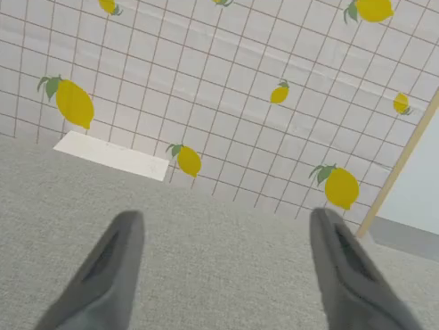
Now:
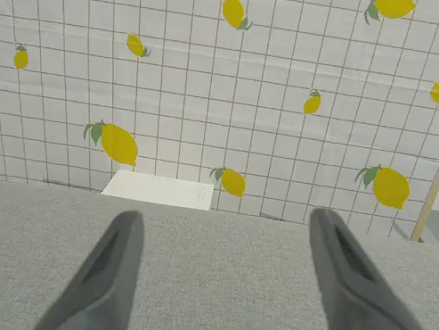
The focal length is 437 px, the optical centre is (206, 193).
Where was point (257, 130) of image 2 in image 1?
[221, 112]
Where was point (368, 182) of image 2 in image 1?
[321, 180]
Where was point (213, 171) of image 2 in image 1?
[170, 147]
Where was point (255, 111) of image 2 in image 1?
[221, 92]
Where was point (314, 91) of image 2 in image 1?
[284, 81]
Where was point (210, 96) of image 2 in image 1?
[178, 69]
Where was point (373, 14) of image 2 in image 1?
[352, 14]
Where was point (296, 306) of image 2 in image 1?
[251, 288]
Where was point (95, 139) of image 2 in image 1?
[49, 94]
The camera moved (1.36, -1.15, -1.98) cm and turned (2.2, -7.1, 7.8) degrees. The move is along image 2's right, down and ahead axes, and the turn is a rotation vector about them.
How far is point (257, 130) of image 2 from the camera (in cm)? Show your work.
In image 1: (221, 112)
Lens distortion: small
Corrected for the turn = (221, 112) rotated by (-2.2, 7.1, -7.8) degrees = (265, 123)
Shift in x = 265 − 257 = 8 px, too small to triangulate
Estimated depth ≈ 90.5 cm
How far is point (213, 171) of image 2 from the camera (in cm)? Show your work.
In image 1: (170, 147)
Lens distortion: small
Corrected for the turn = (170, 147) rotated by (-2.2, 7.1, -7.8) degrees = (219, 166)
Shift in x = 219 − 213 = 6 px, too small to triangulate
Estimated depth ≈ 95.9 cm
